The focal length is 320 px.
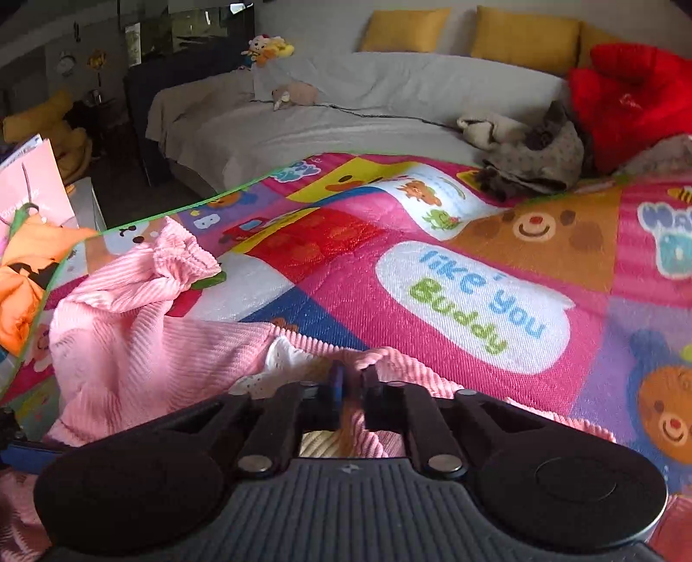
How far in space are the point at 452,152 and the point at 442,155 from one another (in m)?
0.04

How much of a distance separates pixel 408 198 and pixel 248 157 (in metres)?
0.65

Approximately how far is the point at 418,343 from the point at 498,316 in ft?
0.20

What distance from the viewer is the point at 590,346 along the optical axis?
0.18 m

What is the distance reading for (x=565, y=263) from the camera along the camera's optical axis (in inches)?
10.02

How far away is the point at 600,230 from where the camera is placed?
242 millimetres

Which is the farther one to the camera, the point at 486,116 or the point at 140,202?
the point at 140,202

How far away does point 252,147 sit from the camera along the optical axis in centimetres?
86.7

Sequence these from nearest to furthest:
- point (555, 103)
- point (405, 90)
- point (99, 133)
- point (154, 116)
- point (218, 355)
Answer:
point (218, 355)
point (555, 103)
point (405, 90)
point (154, 116)
point (99, 133)

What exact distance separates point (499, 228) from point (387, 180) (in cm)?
18.0

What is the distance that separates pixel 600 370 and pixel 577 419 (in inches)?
1.88

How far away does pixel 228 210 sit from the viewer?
568 mm

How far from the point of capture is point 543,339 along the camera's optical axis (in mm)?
181

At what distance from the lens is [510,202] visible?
45.8cm

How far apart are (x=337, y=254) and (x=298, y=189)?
0.41 m

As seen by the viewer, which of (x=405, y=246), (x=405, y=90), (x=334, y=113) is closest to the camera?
(x=405, y=246)

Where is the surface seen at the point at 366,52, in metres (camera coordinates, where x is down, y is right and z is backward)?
(-1.021, 0.074, -1.091)

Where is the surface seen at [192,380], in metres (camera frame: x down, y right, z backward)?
(0.045, -0.081, -0.149)

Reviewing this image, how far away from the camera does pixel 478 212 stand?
441 mm

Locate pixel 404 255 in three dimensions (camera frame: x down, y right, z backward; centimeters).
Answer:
(-2.8, 4.1, -23.7)

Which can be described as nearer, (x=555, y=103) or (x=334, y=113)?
(x=555, y=103)

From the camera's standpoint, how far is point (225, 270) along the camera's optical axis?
254mm
